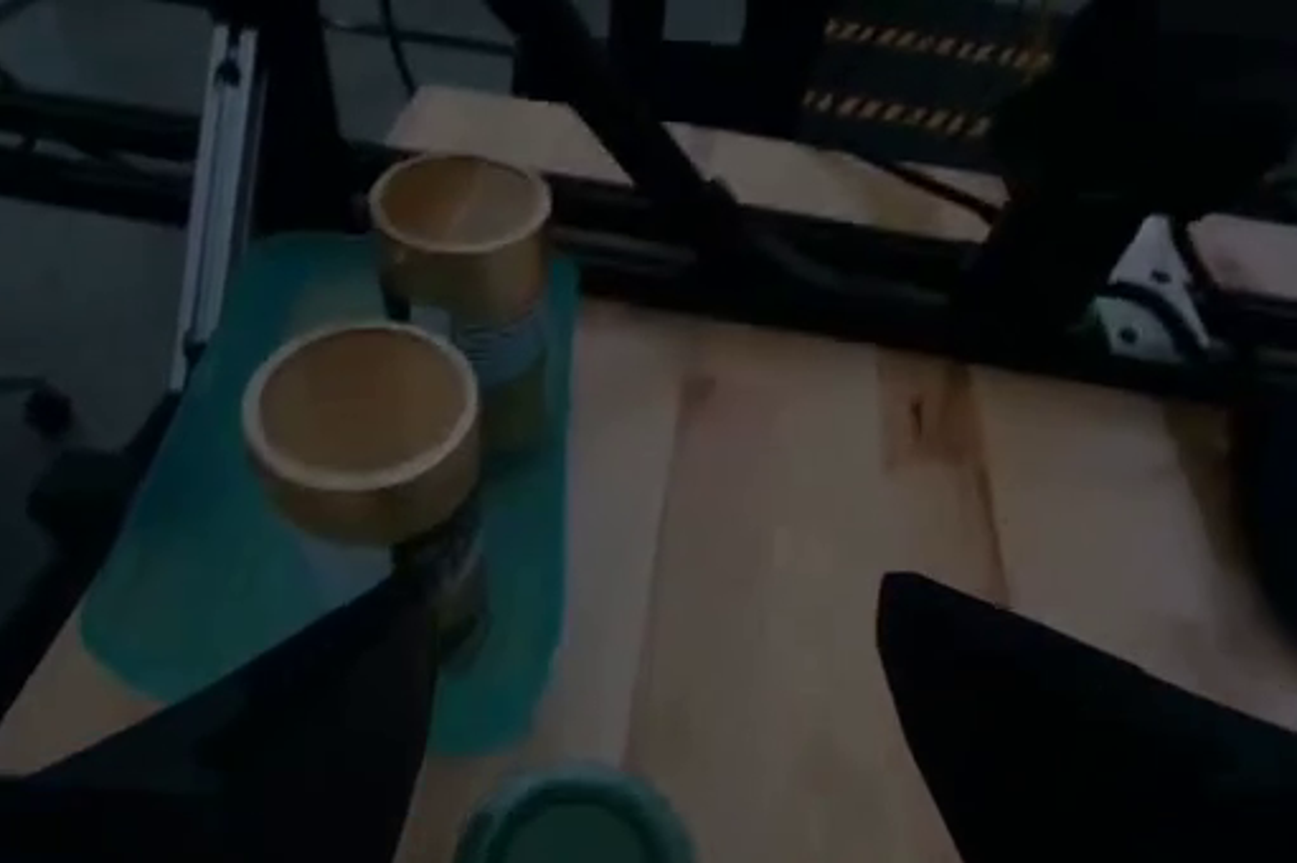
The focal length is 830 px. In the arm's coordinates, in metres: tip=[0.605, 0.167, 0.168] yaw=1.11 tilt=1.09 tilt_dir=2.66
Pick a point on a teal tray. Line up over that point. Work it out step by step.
Teal tray: pixel (214, 585)
Going straight down, the gripper lands at: (637, 784)
Error right in the picture ≈ -0.116 m
Error up in the picture ≈ 0.072 m
Picture right, in the arm's axes = (cos(yaw), sin(yaw)) = (cos(1.11), sin(1.11)) = (0.445, 0.896)
Picture up, in the arm's axes = (-sin(yaw), cos(yaw)) = (-0.896, 0.445)
Move = error right × picture right + error up × picture up = -0.116 × (0.445, 0.896) + 0.072 × (-0.896, 0.445) = (-0.116, -0.072) m
New position = tip + move = (0.605, 0.167) + (-0.116, -0.072) = (0.489, 0.095) m
Distance to move = √((-0.116)² + (-0.072)²) = 0.137 m
Lined up already (within 0.02 m)? 0.137 ≥ 0.02, so no
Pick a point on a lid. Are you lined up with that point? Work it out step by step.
Lid: pixel (574, 846)
Going straight down, the gripper lands at: (637, 784)
Error right in the picture ≈ -0.012 m
Error up in the picture ≈ -0.012 m
Picture right, in the arm's axes = (cos(yaw), sin(yaw)) = (cos(1.11), sin(1.11)) = (0.445, 0.896)
Picture up, in the arm's axes = (-sin(yaw), cos(yaw)) = (-0.896, 0.445)
Move = error right × picture right + error up × picture up = -0.012 × (0.445, 0.896) + (-0.012) × (-0.896, 0.445) = (0.005, -0.016) m
New position = tip + move = (0.605, 0.167) + (0.005, -0.016) = (0.610, 0.151) m
Distance to move = √(0.005² + (-0.016)²) = 0.017 m
Lined up (within 0.02 m)? 0.017 < 0.02, so yes
